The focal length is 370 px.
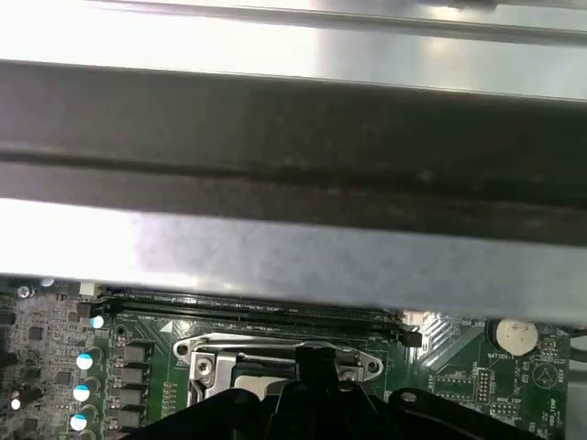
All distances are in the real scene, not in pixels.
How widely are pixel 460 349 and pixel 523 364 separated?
0.103 feet

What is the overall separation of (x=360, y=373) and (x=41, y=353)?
6.23 inches

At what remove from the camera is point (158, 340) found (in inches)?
7.05

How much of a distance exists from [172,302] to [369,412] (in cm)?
10.9

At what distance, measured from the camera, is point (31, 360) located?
0.588ft

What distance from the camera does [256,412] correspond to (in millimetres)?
104

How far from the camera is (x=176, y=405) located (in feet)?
0.581

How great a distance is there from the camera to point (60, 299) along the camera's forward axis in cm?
18.0

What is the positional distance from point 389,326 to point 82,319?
0.494 ft

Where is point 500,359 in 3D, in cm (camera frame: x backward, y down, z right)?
(-17.7, 6.7, 10.3)

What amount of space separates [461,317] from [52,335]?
0.203 m

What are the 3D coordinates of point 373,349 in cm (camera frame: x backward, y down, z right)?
(-17.8, 6.1, 4.0)

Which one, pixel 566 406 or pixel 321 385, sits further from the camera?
pixel 566 406

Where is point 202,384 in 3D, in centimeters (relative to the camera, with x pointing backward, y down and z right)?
(-17.3, 7.7, -4.3)

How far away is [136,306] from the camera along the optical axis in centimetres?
17.5

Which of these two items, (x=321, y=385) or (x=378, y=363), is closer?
(x=321, y=385)

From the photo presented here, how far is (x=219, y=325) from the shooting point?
0.178 meters

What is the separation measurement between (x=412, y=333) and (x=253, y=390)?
7.8 cm

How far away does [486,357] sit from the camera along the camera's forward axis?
0.177 m

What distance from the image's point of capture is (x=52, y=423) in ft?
0.585

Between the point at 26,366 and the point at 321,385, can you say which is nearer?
the point at 321,385
